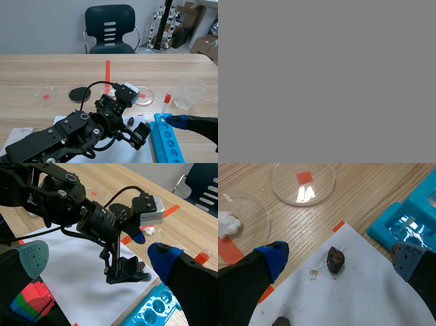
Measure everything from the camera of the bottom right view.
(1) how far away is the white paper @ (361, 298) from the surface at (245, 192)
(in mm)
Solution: 202 millimetres
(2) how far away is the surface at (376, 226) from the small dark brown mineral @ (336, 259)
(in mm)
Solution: 65 millimetres
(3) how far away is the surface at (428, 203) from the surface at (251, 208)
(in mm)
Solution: 191 millimetres
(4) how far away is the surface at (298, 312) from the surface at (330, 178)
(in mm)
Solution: 181 millimetres
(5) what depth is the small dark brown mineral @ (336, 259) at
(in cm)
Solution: 13.7 centimetres
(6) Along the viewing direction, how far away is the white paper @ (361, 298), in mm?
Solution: 145 millimetres
